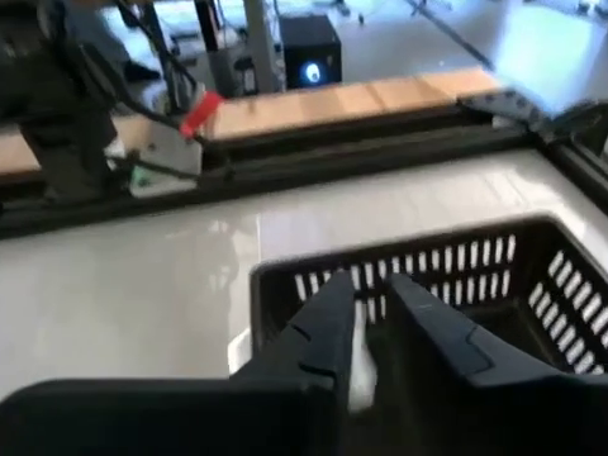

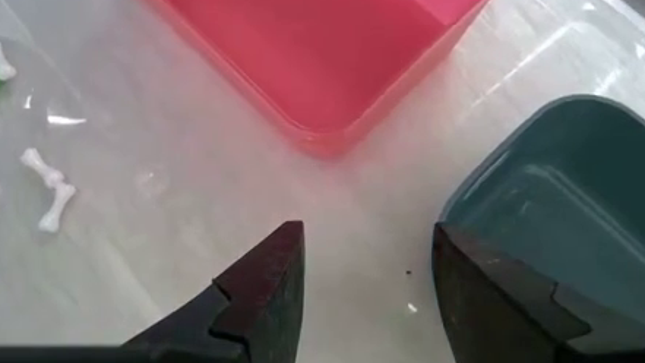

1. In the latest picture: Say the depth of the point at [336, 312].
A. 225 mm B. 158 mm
A
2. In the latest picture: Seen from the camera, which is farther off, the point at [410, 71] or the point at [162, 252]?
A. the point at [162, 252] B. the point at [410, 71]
A
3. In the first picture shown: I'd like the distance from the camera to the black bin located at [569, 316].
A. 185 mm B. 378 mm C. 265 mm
A
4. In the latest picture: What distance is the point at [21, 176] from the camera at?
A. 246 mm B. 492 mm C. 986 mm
A
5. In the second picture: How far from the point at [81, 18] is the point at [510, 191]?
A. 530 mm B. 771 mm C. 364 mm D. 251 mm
D
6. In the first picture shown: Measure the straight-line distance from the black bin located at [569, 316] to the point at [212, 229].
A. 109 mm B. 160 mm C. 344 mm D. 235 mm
D
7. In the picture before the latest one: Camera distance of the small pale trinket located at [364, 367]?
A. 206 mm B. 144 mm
A
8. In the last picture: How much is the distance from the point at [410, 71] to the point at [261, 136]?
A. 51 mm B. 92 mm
B
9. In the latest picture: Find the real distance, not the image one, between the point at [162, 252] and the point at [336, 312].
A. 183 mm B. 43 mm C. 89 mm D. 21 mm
C
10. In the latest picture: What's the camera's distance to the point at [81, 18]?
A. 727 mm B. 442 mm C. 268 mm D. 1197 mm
C
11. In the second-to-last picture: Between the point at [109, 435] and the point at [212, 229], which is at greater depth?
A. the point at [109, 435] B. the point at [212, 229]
B
